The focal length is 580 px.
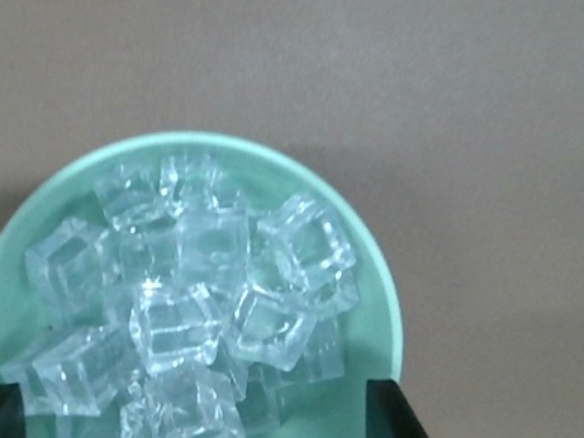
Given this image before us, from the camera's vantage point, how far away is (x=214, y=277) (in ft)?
0.632

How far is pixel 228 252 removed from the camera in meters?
0.192

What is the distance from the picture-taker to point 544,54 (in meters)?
0.237

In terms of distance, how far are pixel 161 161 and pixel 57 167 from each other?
2.63 inches

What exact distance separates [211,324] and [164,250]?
0.095 ft

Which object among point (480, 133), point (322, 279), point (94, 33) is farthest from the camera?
point (480, 133)

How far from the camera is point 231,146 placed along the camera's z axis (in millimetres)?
174

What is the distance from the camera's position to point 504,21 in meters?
0.234

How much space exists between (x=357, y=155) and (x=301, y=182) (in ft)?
0.204

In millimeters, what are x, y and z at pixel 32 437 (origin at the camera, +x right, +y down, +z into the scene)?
(-84, 71, 185)

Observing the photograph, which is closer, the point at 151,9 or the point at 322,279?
the point at 322,279

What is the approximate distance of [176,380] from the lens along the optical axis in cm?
19.4

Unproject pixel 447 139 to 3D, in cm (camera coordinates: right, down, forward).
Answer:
(6.1, -3.2, 23.7)

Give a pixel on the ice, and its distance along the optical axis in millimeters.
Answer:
(185, 337), 193 millimeters

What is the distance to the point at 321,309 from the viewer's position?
193mm

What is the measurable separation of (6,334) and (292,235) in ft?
0.322

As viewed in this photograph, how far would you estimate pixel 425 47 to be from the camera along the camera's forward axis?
0.761 feet
